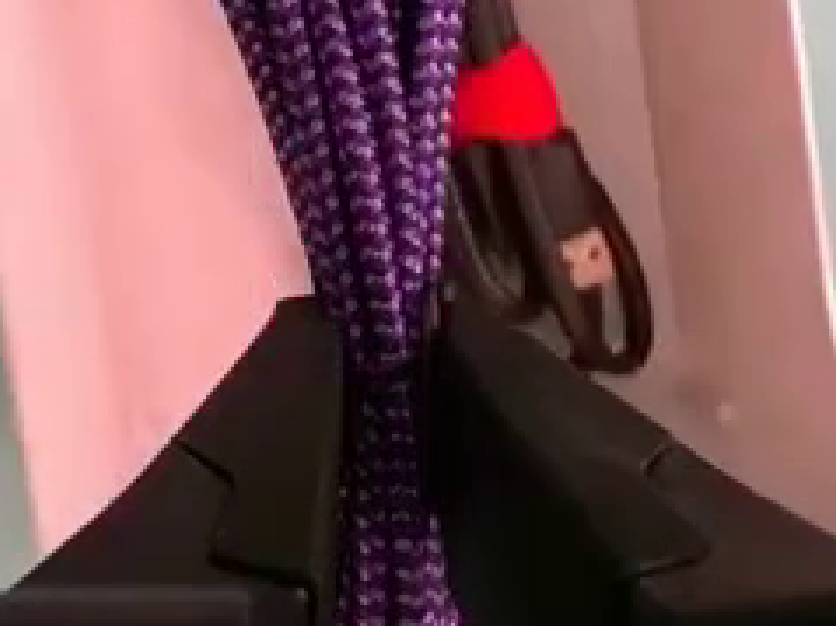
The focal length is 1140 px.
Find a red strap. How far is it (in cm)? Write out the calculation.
Pixel: (501, 103)
Edges: (503, 54), (507, 141)
Size in pixels = sqrt((507 - 503)^2 + (141 - 54)^2) = 87 px
Physical size: about 1.6 cm
Distance from the camera = focal length * physical size / size in pixels = 1140 * 1.6 / 87 = 21.0 cm
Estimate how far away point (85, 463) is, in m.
0.235
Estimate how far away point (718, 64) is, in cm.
22.7
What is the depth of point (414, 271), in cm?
9.8
